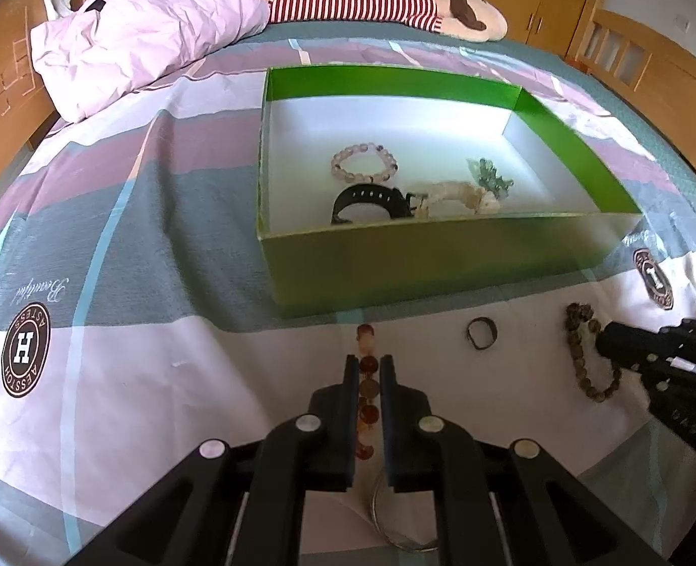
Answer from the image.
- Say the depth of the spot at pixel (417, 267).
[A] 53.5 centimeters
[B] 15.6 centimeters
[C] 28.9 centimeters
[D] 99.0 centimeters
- B
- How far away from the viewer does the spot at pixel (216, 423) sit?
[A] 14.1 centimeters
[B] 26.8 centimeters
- A
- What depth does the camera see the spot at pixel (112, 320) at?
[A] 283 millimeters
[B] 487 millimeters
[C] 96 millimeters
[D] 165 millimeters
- D
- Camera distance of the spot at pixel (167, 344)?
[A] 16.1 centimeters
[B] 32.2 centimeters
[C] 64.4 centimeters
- A
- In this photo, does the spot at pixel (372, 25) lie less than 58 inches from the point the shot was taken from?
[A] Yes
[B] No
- A
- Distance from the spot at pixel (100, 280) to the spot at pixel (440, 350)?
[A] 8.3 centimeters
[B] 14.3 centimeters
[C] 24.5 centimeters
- C
